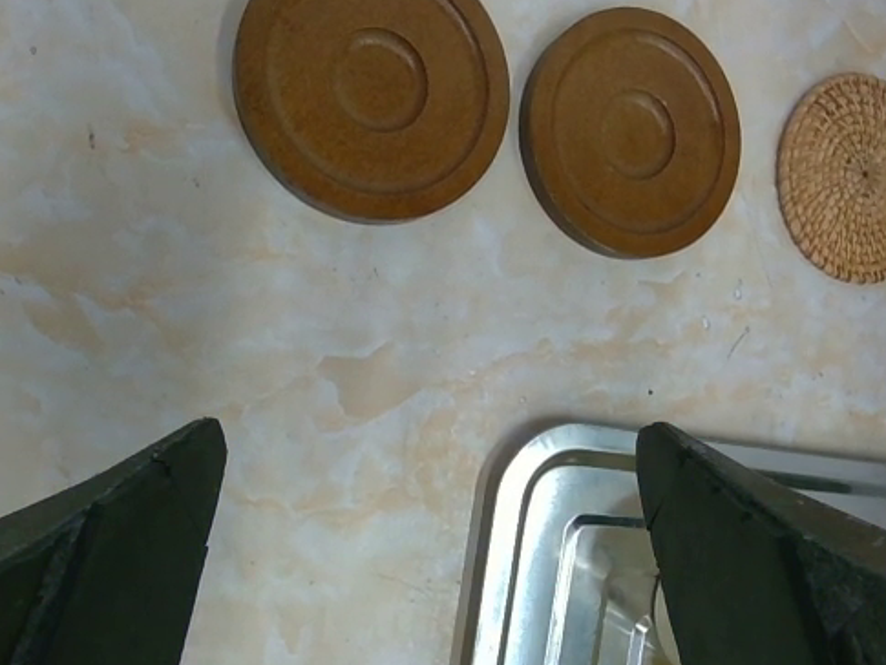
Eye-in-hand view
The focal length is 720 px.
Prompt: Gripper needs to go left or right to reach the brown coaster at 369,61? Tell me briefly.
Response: Going by the photo, left.

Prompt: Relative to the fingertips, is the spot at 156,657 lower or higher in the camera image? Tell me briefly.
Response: In the camera image, the spot at 156,657 appears lower than the fingertips.

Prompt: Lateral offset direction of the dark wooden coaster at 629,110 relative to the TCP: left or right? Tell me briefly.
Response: Pretty sure it's right.

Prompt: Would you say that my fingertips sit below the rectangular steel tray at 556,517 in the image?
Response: No.

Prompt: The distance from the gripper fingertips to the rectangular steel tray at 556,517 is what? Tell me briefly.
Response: About 7.1 in.

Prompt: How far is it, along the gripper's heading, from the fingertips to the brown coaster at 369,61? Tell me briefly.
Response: Approximately 7.1 in.

